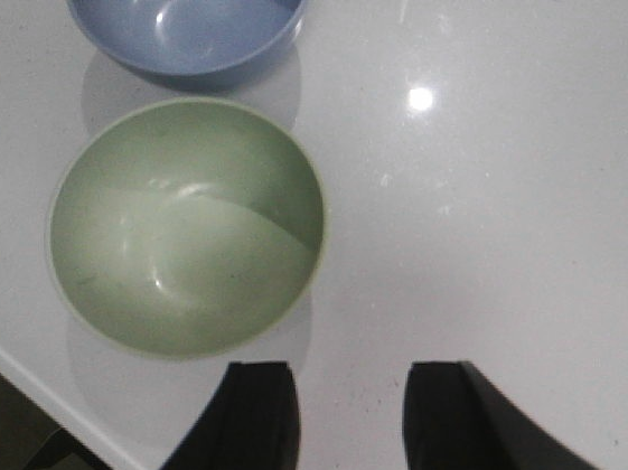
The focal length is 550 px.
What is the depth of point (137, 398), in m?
0.297
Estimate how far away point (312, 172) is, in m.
0.258
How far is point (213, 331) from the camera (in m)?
0.289
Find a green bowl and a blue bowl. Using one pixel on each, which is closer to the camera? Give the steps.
Green bowl: at (186, 234), depth: about 30.6 cm
Blue bowl: at (183, 44), depth: about 35.0 cm
Compare the depths: 30.6 < 35.0
Answer: green bowl
